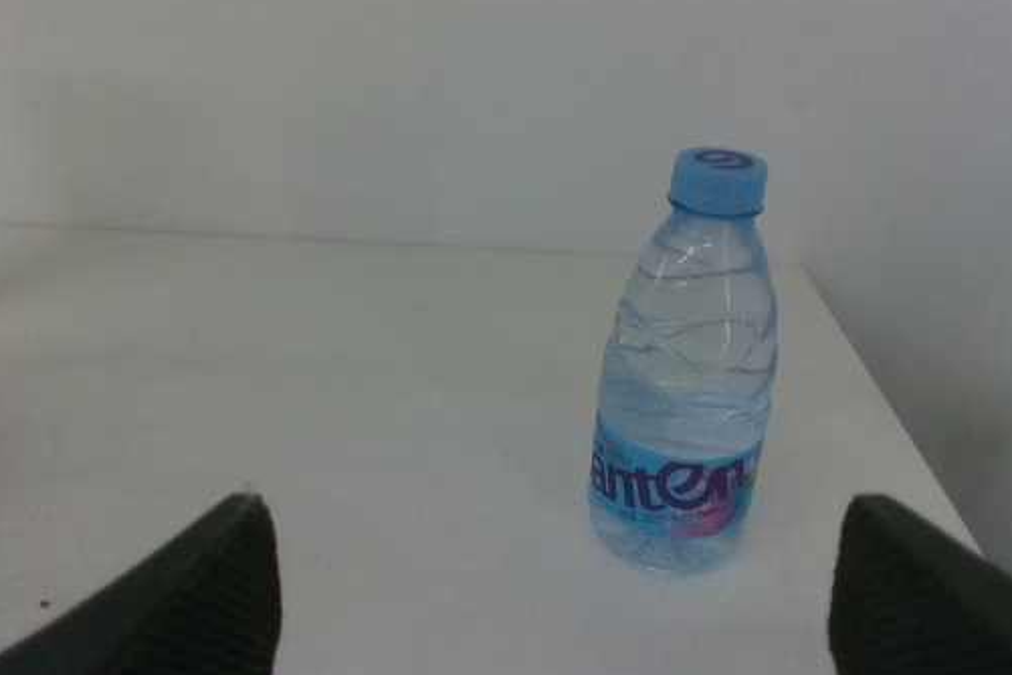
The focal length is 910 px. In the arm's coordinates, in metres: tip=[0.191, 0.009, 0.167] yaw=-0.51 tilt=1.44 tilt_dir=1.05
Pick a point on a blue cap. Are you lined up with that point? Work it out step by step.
Blue cap: pixel (718, 178)
Spot straight below the gripper: below the image
Offset right in the image ≈ 0.062 m
Offset up in the image ≈ 0.200 m
Image right, in the arm's axes = (cos(yaw), sin(yaw)) = (cos(-0.51), sin(-0.51)) = (0.873, -0.488)
Image up, in the arm's axes = (-sin(yaw), cos(yaw)) = (0.488, 0.873)
Move = offset right × image right + offset up × image up = 0.062 × (0.873, -0.488) + 0.200 × (0.488, 0.873) = (0.152, 0.144) m
New position = tip + move = (0.191, 0.009) + (0.152, 0.144) = (0.343, 0.153) m
Distance to move = √(0.152² + 0.144²) = 0.209 m
Lined up (within 0.02 m)? 0.209 ≥ 0.02, so no
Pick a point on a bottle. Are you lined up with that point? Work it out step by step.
Bottle: pixel (691, 352)
Spot straight below the gripper: below the image
Offset right in the image ≈ 0.064 m
Offset up in the image ≈ 0.194 m
Image right, in the arm's axes = (cos(yaw), sin(yaw)) = (cos(-0.51), sin(-0.51)) = (0.873, -0.488)
Image up, in the arm's axes = (-sin(yaw), cos(yaw)) = (0.488, 0.873)
Move = offset right × image right + offset up × image up = 0.064 × (0.873, -0.488) + 0.194 × (0.488, 0.873) = (0.151, 0.138) m
New position = tip + move = (0.191, 0.009) + (0.151, 0.138) = (0.342, 0.147) m
Distance to move = √(0.151² + 0.138²) = 0.205 m
Lined up (within 0.02 m)? 0.205 ≥ 0.02, so no
